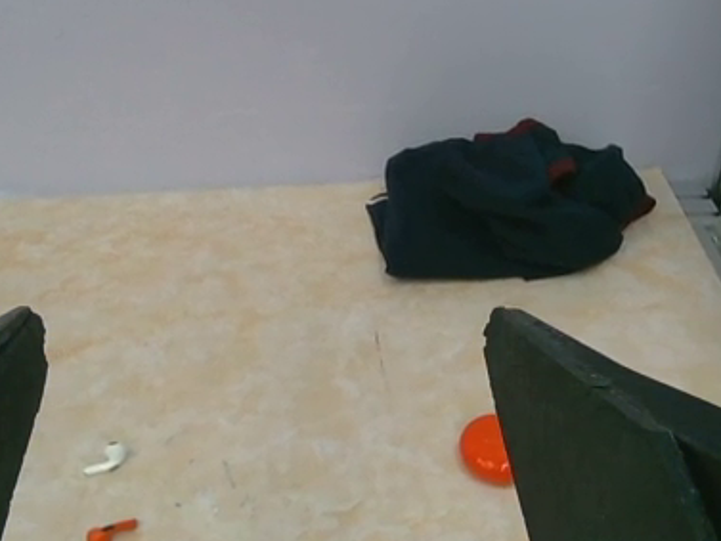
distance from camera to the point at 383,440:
526 mm
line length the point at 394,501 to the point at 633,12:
479 mm
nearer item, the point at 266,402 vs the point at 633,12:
the point at 266,402
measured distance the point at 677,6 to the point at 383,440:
464 mm
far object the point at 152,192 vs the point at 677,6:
the point at 152,192
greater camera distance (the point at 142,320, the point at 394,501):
the point at 142,320
